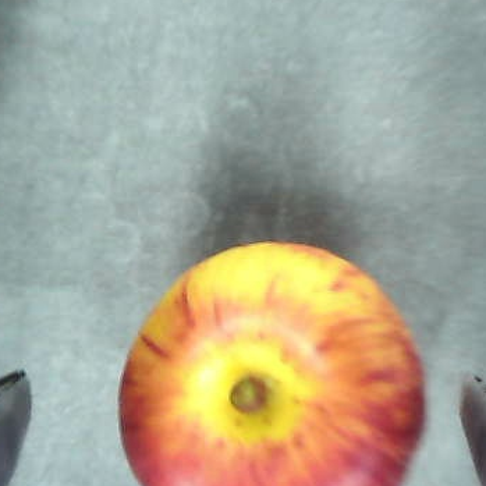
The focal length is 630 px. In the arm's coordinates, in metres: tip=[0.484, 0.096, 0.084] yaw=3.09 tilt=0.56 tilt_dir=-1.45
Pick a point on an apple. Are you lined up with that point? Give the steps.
Apple: at (270, 396)
Going straight down, the gripper lands at: (259, 389)
Offset right in the image ≈ 0.002 m
Offset up in the image ≈ -0.001 m
Image right, in the arm's axes = (cos(yaw), sin(yaw)) = (cos(3.09), sin(3.09)) = (-0.999, 0.052)
Image up, in the arm's axes = (-sin(yaw), cos(yaw)) = (-0.052, -0.999)
Move = offset right * image right + offset up * image up = 0.002 * (-0.999, 0.052) + (-0.001) * (-0.052, -0.999) = (-0.002, 0.001) m
New position = tip + move = (0.484, 0.096) + (-0.002, 0.001) = (0.482, 0.097) m
Distance to move = sqrt((-0.002)^2 + 0.001^2) = 0.002 m
Lined up (within 0.02 m)? 0.002 < 0.02, so yes
